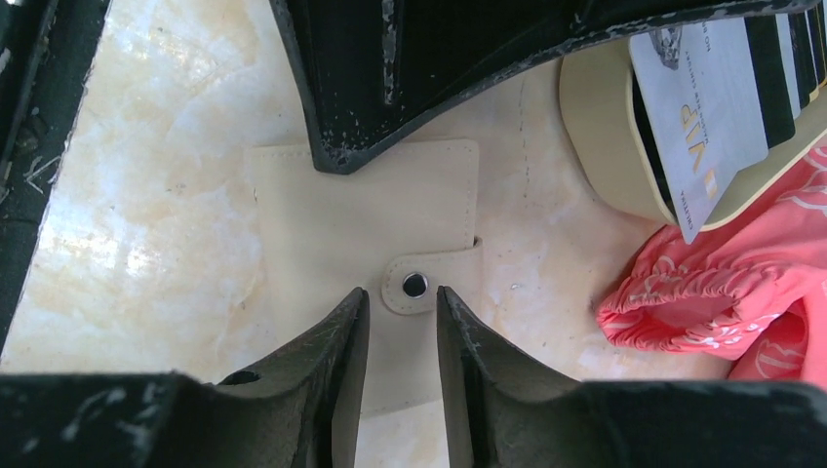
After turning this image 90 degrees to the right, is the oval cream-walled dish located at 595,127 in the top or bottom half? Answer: Bottom
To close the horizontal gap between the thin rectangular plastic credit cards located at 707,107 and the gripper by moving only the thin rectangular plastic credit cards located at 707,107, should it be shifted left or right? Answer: Left
